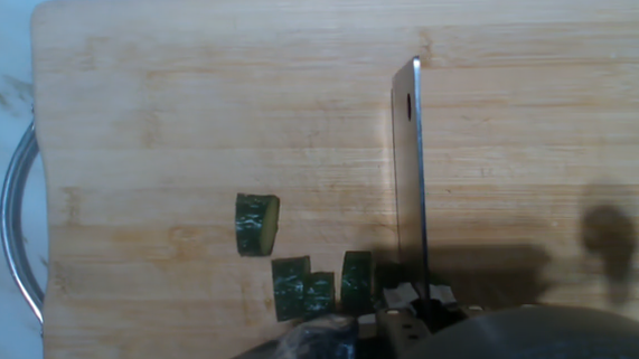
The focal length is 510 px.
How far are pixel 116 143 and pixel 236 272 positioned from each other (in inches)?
3.59

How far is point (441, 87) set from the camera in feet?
0.835

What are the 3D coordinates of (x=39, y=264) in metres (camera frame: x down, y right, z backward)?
(0.048, -0.157, -0.288)

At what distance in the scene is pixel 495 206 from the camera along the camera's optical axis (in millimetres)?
256

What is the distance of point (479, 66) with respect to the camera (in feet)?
0.830

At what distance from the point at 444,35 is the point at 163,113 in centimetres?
14.8

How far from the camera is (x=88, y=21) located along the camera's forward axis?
0.264m

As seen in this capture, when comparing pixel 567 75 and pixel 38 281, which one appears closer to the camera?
pixel 567 75

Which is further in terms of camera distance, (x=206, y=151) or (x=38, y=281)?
(x=38, y=281)

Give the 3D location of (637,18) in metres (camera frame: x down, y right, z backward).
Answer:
(-0.079, 0.155, -0.247)

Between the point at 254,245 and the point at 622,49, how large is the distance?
20.3 cm

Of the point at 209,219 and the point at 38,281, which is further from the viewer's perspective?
the point at 38,281

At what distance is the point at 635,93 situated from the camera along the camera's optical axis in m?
0.249

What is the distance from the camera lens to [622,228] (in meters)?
0.252

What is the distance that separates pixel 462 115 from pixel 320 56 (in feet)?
0.255

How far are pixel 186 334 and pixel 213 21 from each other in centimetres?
16.3

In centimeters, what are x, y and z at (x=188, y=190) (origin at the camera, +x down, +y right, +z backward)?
(0.6, -6.8, -26.5)

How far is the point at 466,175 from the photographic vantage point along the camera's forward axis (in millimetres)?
256

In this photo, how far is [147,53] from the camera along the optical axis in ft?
0.862

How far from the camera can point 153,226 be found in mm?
267

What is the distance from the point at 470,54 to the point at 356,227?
0.104 metres
